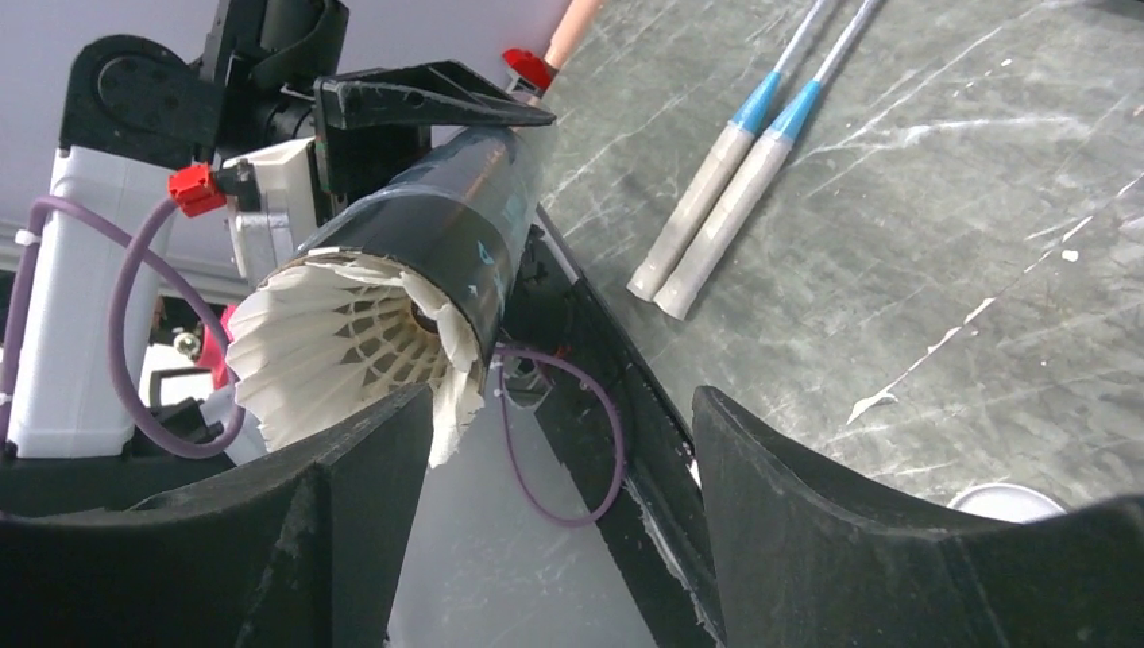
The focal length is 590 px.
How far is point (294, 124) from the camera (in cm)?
34.7
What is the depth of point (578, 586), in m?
0.523
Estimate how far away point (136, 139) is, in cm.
32.0
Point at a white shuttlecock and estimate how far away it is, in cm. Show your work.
Location: (331, 344)
Edges: (230, 343), (480, 368)
Size in the image = sqrt((480 - 230)^2 + (368 - 343)^2) = 251 px
Actual size ≈ 6.6 cm
Depth = focal length * actual size / size in the image = 590 * 6.6 / 251 = 15.5 cm
